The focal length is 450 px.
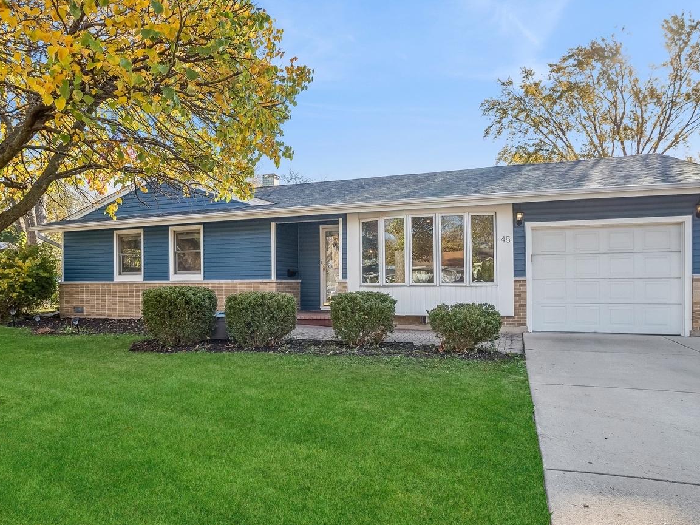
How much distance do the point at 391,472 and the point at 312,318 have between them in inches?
324

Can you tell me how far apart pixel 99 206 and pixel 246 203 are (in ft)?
14.9

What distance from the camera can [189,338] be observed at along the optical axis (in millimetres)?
7777

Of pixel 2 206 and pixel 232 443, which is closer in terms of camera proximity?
pixel 232 443

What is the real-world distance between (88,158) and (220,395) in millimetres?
2898

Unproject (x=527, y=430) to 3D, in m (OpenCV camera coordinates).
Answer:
(1.44, 1.38, 3.77)

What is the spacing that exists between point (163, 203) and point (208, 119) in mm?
8471

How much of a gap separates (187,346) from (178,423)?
4211mm

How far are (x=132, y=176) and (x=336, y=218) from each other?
6616 mm

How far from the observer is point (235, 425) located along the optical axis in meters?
3.81

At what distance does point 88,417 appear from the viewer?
3.94 meters

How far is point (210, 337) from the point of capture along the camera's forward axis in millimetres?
8179

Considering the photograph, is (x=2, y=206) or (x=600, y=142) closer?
(x=2, y=206)

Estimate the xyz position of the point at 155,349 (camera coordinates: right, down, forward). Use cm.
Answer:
(-338, 152, 757)

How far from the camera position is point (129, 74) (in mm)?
3032

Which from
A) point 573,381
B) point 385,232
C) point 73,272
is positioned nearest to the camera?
point 573,381

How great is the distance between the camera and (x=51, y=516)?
2324mm

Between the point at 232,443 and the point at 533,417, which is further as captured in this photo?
the point at 533,417

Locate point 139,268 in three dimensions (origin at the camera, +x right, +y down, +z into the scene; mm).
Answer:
(-5901, 181, 12234)

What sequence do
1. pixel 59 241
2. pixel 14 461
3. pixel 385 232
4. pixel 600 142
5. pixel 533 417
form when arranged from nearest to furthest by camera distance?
pixel 14 461
pixel 533 417
pixel 385 232
pixel 59 241
pixel 600 142

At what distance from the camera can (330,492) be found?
266 centimetres

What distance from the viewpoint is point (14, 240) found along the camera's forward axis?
30.7 meters

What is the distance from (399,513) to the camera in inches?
95.9
